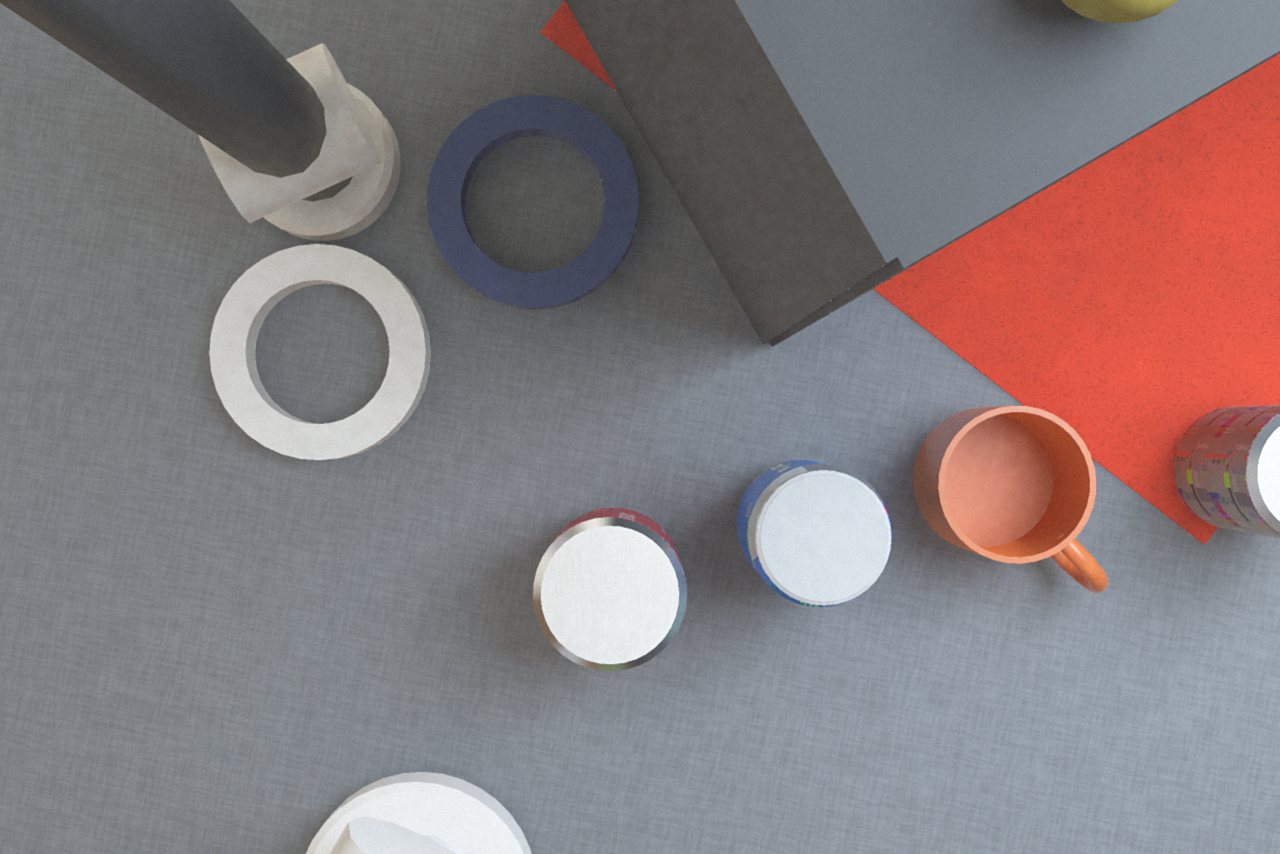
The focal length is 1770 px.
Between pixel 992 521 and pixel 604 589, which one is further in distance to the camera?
pixel 992 521

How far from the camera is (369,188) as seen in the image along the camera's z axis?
921mm

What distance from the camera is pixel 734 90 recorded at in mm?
564

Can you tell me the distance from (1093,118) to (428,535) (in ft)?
1.812

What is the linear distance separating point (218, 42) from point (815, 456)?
1.446 feet

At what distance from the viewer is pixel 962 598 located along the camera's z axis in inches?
37.65

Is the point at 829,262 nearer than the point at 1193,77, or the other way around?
the point at 1193,77

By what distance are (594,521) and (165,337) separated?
274 mm

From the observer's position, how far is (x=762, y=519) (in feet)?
2.723

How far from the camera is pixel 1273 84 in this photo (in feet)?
3.129

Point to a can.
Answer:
(610, 590)

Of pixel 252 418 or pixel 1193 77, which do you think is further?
pixel 252 418

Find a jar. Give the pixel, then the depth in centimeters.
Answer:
[814, 532], 83.0 centimeters

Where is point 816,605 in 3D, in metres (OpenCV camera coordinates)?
(0.085, 0.086, 0.849)

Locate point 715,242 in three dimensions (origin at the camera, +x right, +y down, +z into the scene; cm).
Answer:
(3.8, -9.3, 89.6)

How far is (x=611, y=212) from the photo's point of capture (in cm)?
93.2

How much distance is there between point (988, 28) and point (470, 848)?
58.0 centimetres

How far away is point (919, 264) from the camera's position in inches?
37.56

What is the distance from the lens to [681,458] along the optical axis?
3.138 feet
